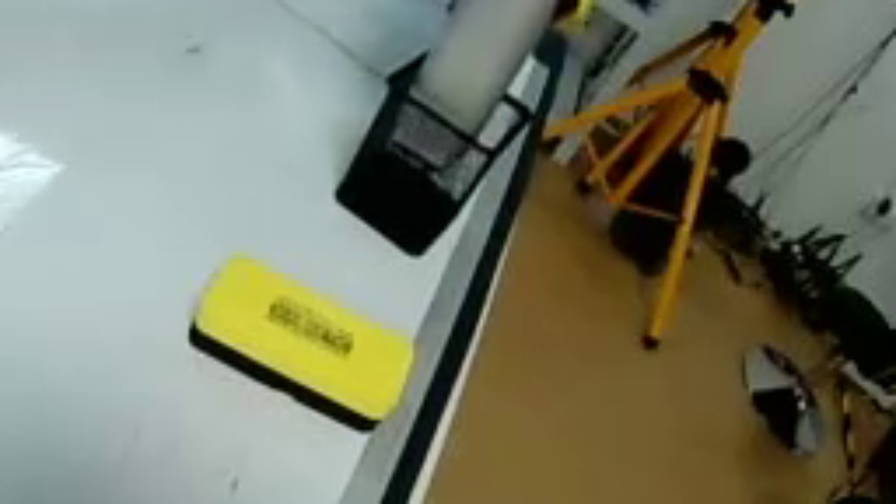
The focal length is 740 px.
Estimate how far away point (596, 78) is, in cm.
220.1
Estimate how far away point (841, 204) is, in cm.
234.7
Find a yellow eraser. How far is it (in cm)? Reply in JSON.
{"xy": [281, 334], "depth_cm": 36.7}
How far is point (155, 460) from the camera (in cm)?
32.9
